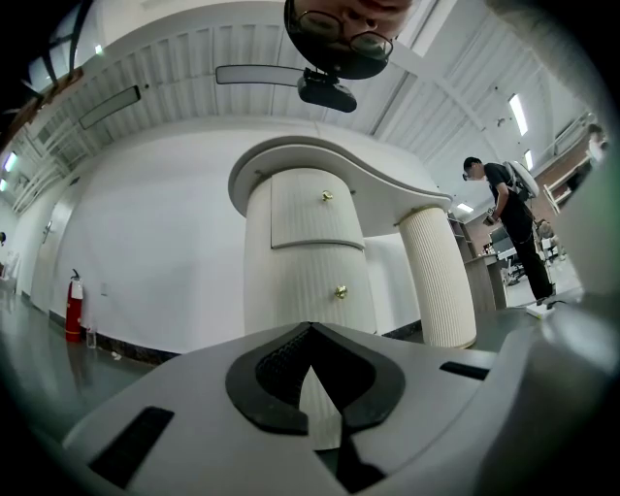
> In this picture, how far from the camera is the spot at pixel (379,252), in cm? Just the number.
101.1
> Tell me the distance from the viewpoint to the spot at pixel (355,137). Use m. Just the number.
1.545
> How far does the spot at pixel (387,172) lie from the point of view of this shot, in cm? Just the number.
142.4
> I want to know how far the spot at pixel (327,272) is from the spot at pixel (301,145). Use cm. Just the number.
33.6
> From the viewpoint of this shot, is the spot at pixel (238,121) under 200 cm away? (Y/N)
Y.
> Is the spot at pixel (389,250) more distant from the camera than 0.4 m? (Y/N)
Y.
